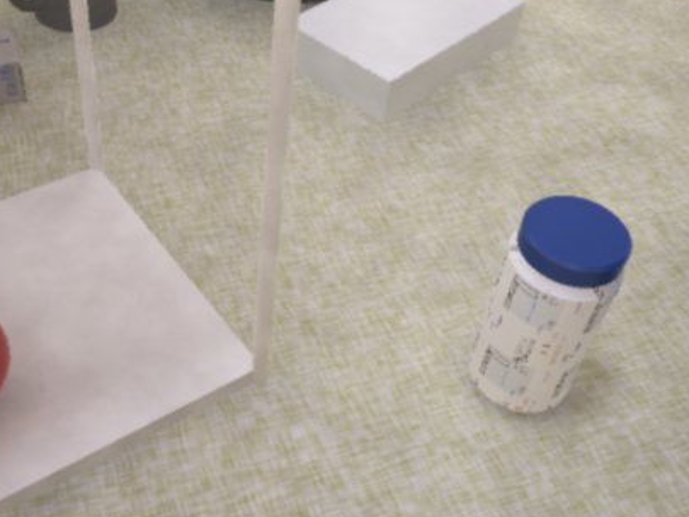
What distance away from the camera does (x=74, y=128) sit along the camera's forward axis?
64.5cm

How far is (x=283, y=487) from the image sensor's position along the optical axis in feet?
1.510

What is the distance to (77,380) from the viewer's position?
0.476 meters

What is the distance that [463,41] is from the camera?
2.362ft

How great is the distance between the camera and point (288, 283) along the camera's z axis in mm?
562

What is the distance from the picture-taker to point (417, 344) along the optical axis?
0.539m
